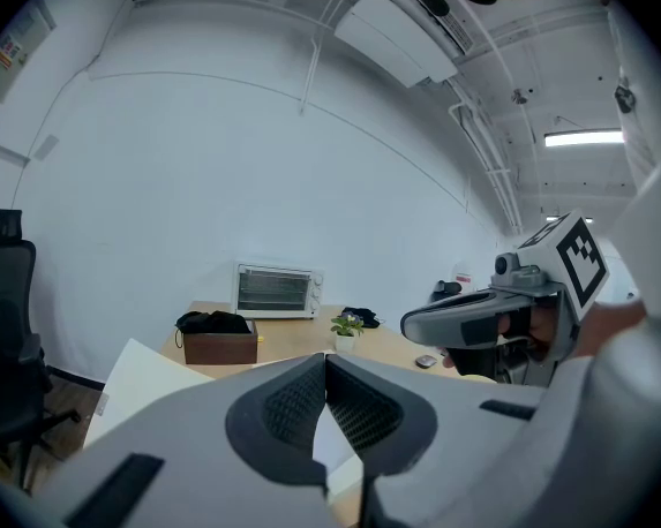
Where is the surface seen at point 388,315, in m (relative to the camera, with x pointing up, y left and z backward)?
(-0.474, -0.539, -1.543)

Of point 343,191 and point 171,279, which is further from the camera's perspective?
point 343,191

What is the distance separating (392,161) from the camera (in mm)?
1387

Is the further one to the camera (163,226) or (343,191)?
(343,191)

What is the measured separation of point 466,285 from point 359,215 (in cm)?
184.9

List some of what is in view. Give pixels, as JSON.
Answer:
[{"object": "folder", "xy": [134, 376]}]

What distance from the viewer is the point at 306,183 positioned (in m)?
1.032

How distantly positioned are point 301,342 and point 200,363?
35.8cm

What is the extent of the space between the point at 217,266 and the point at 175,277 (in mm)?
238

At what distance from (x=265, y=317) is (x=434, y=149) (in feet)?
8.064

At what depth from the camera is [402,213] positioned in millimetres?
1490

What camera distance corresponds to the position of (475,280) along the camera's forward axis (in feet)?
9.101

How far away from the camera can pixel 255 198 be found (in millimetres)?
898

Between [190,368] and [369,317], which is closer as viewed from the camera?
[190,368]

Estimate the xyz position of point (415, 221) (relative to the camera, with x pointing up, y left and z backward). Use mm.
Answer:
(415, -836, -1603)

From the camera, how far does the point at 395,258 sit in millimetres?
1494

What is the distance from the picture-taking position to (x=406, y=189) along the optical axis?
150.0 centimetres

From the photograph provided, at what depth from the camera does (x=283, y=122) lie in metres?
0.909
